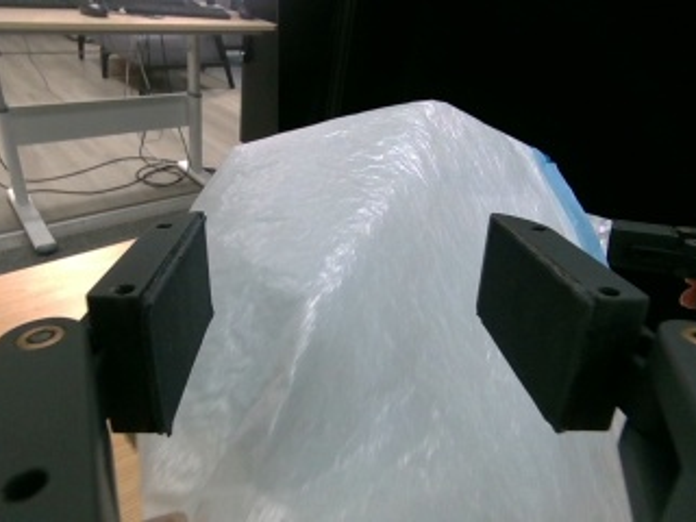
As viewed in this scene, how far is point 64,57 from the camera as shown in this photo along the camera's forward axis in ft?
11.836

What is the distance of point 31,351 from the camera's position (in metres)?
0.066

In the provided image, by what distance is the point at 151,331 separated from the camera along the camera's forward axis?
0.247ft

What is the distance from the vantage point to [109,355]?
0.075 meters

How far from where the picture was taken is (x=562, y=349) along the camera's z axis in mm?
83

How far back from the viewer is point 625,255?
0.907 ft

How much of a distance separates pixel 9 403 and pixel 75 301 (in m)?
0.482

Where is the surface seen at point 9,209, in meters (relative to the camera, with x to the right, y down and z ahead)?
(-1.277, -0.193, 1.695)

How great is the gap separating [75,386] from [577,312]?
77 mm

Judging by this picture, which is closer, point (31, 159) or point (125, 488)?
point (125, 488)

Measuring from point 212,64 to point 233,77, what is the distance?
0.198 m

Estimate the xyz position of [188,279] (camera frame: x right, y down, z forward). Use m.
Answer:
(-0.033, 0.004, 0.095)

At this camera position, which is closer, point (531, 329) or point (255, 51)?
point (531, 329)

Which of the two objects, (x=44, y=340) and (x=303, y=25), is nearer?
(x=44, y=340)

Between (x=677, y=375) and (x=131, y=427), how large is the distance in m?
0.083

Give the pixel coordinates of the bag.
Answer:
(370, 242)

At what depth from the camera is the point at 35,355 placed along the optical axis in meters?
0.065

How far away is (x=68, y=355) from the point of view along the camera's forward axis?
0.216ft
